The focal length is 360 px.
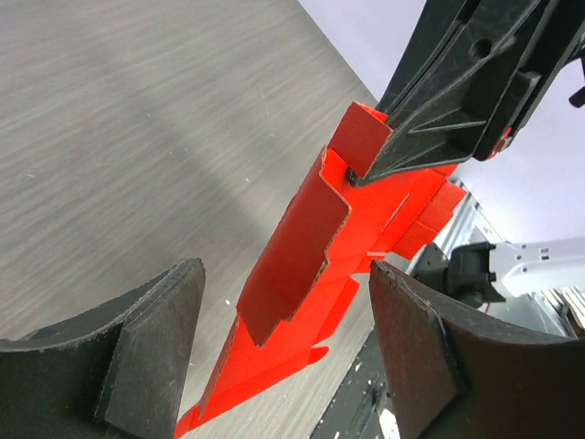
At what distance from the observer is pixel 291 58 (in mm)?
637

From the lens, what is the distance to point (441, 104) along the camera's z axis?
0.18 meters

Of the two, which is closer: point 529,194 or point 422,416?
point 422,416

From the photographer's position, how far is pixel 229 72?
0.55m

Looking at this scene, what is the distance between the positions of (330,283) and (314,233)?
115mm

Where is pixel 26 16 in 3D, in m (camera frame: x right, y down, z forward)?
(-0.315, -0.242, 0.420)

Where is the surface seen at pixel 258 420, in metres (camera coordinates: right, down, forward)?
(-0.041, 0.231, 0.414)

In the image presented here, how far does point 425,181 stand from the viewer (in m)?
0.25

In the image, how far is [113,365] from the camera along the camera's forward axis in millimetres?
72

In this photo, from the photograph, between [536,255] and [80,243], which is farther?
[536,255]

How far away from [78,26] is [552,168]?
31.80 inches

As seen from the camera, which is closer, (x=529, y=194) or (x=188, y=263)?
(x=188, y=263)

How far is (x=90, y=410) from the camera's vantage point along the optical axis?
0.07 meters

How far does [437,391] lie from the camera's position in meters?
0.08

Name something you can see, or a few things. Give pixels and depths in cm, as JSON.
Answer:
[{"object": "red card", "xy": [311, 247], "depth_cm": 13.7}]

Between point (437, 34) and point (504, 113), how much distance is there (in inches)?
2.15

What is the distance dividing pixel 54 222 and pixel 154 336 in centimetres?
34.9

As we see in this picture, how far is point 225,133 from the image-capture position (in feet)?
1.69
